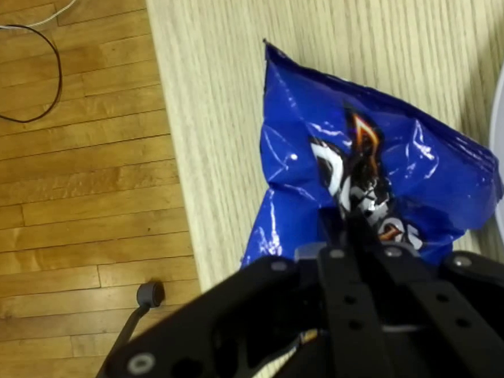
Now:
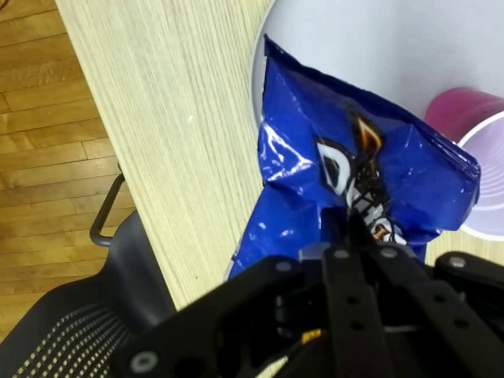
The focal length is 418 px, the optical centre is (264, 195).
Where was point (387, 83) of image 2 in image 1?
out of view
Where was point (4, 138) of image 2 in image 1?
[9, 256]
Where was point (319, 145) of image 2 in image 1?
moved
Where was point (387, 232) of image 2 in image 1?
moved
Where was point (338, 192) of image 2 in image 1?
moved
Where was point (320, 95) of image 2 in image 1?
moved
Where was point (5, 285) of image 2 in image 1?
out of view
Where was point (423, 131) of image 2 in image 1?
moved
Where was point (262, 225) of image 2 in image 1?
moved
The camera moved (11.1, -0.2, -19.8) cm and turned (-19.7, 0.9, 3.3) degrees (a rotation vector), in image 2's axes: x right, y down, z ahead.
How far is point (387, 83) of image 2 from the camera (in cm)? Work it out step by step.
In image 1: out of view, so can't triangulate
Estimated depth ≈ 36.0 cm
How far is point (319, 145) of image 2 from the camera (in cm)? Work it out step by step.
In image 1: it moved, so can't triangulate
Estimated depth ≈ 15.1 cm
